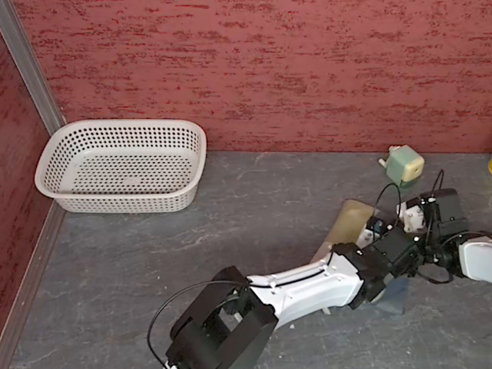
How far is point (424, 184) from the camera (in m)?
1.186
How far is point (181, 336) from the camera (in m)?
0.589
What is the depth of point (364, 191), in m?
1.163
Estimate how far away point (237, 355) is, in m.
0.549
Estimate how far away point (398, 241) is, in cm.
77.9
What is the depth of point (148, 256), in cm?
105.0
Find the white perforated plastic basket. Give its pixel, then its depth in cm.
(147, 163), 121.1 cm
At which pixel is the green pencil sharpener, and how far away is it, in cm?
(403, 165), 112.6 cm
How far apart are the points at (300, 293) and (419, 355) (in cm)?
41.6
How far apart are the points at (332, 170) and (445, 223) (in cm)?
43.9
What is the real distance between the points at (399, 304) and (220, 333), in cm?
49.2
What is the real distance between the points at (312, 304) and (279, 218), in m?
0.484
